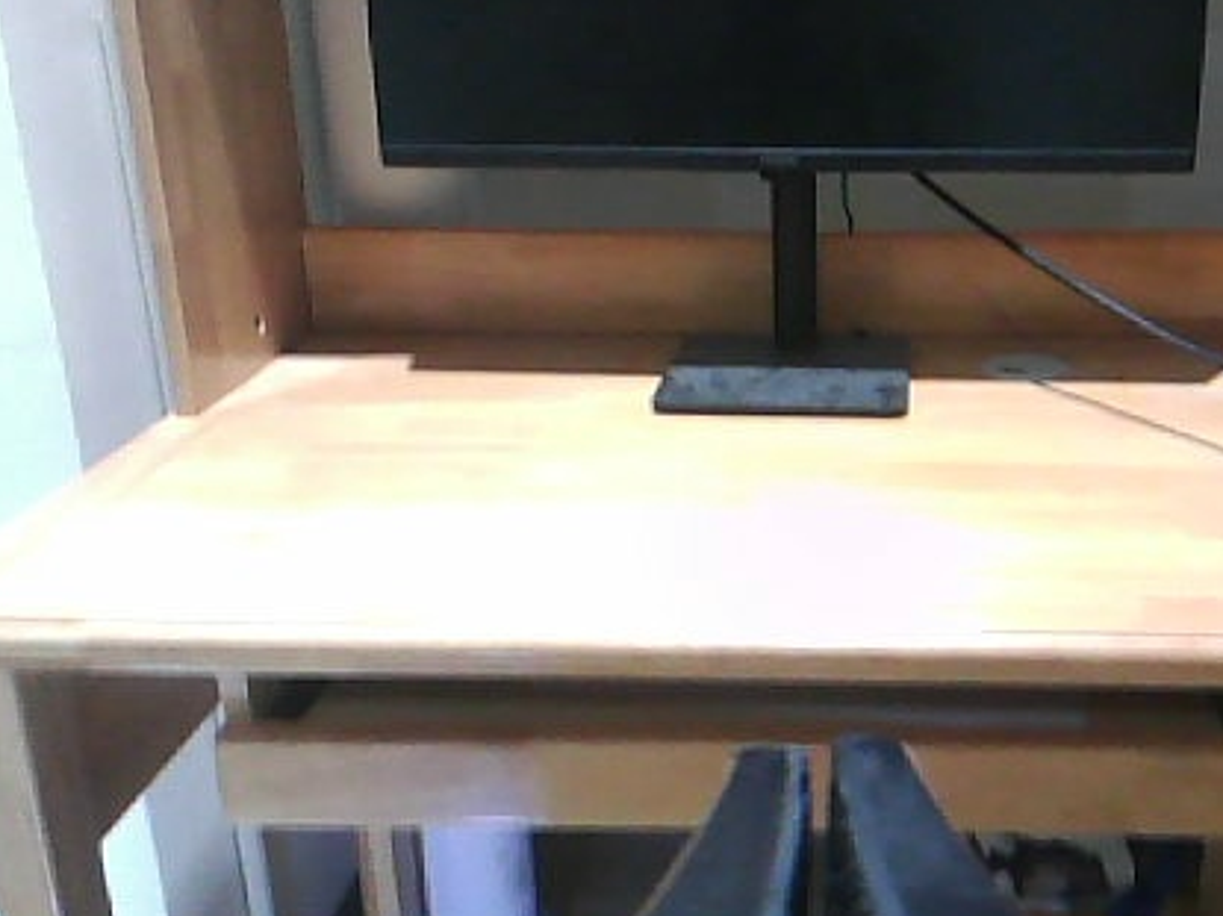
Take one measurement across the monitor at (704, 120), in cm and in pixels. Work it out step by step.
True size ≈ 53.8 cm
Opposite edges: (375, 120), (1200, 120)
Apparent size = 1200 - 375 = 825 px
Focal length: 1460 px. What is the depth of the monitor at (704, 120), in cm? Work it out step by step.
Depth = focal length * true size / apparent size = 1460 * 53.8 / 825 = 95.2 cm
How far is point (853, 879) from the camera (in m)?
0.098
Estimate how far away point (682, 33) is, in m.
0.939
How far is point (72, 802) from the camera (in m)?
0.754
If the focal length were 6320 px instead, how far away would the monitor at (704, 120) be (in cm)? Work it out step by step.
Depth = focal length * true size / apparent size = 6320 * 53.8 / 825 = 412.1 cm
